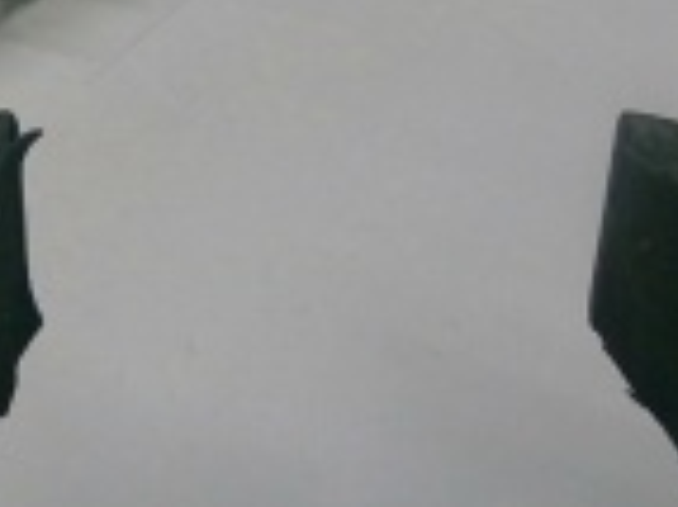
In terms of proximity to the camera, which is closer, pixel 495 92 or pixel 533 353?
pixel 533 353

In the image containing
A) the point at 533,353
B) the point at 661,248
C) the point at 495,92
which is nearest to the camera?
the point at 661,248

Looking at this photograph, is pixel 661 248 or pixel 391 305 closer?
pixel 661 248

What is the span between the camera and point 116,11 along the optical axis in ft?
0.913

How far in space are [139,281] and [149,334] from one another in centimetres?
1.4

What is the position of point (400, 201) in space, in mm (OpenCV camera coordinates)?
(12, -11, 215)

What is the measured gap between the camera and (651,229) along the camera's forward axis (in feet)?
0.307

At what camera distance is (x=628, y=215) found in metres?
0.097

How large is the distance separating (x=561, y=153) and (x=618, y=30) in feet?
0.172

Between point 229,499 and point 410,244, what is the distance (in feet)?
0.214

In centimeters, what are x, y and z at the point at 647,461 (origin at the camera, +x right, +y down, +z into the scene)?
(4.7, 3.2, 16.8)

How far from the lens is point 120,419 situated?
0.579 feet

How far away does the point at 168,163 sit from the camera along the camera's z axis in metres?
0.228

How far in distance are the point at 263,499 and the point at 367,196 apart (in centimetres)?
7.4

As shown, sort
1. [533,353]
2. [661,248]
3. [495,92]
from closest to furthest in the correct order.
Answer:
[661,248]
[533,353]
[495,92]

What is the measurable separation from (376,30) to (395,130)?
42 mm

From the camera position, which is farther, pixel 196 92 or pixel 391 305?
pixel 196 92

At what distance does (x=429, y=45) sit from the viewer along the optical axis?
0.843ft

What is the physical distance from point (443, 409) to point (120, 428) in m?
0.054

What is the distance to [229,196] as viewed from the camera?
0.218 meters

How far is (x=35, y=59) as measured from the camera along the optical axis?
26.1 centimetres

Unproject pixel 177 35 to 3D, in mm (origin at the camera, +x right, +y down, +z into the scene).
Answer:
(-43, -58, 267)

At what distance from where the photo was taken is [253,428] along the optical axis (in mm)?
174
